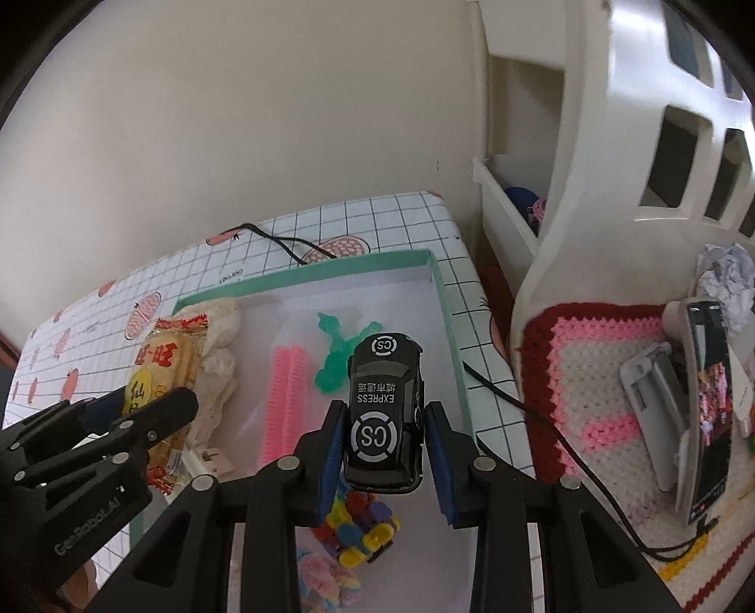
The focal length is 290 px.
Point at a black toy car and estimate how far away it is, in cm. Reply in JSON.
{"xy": [382, 410], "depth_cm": 10.3}
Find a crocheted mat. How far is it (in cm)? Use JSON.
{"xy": [609, 377], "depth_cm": 16.3}
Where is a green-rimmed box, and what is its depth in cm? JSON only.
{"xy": [331, 271], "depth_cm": 21.6}
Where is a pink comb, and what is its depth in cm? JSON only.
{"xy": [282, 401], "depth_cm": 15.9}
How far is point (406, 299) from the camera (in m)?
0.211
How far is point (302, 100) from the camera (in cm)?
26.7
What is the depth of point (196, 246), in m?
0.326
